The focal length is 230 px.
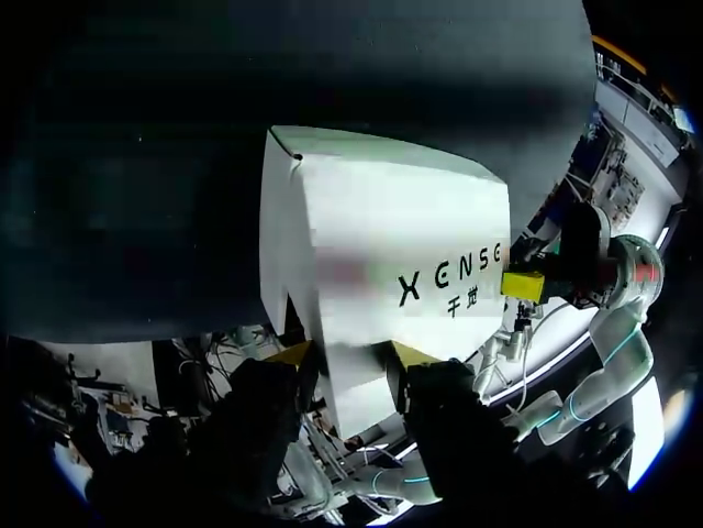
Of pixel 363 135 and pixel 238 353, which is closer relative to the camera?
pixel 363 135

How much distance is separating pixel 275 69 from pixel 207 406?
5.189 feet

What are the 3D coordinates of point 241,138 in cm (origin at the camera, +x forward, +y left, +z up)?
(9.6, 5.7, 6.1)

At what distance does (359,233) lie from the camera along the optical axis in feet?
0.302

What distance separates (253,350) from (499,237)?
1068 mm

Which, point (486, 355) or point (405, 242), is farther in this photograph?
point (486, 355)

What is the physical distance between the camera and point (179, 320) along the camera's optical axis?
0.158 metres

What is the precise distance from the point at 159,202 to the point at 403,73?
160 mm

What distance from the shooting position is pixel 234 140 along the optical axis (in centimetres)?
9.5

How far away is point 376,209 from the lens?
0.095 metres

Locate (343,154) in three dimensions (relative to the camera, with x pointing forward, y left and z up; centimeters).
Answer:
(8.7, 0.4, 4.2)

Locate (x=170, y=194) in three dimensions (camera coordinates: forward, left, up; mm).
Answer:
(93, 98, 35)

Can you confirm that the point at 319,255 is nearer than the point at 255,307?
Yes

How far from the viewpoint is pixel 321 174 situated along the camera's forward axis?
81 millimetres

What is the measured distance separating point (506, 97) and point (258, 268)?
0.918ft

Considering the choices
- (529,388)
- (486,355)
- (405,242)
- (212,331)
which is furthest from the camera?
(529,388)

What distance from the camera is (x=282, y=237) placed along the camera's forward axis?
10.0 cm

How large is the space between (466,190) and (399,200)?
6.4 cm

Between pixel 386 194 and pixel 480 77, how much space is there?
0.151 m

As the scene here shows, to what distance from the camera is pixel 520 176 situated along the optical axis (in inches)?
11.05

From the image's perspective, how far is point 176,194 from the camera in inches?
3.74

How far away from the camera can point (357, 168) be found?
0.088m

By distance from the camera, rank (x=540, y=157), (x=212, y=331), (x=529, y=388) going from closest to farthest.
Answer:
(x=212, y=331)
(x=540, y=157)
(x=529, y=388)
